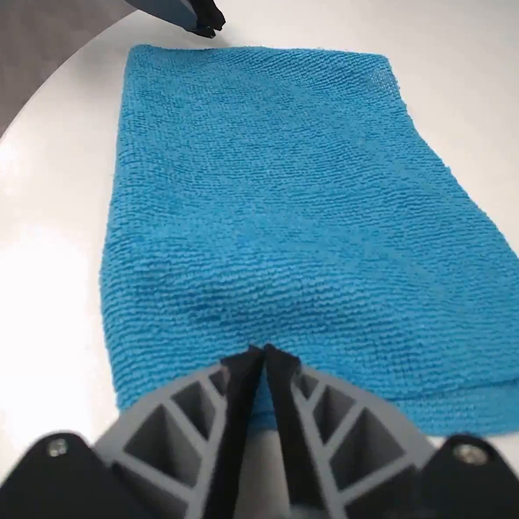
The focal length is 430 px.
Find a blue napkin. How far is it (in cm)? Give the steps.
Location: (284, 211)
Edges: (109, 219), (513, 253)
Apparent span = sqrt((513 - 109)^2 + (253 - 219)^2) = 405 px
True span ≈ 15.2 cm
Distance = focal length * true span / apparent span = 430 * 15.2 / 405 = 16.1 cm
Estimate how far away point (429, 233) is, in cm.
16.1
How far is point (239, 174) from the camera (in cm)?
17.8
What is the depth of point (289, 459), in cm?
8.5
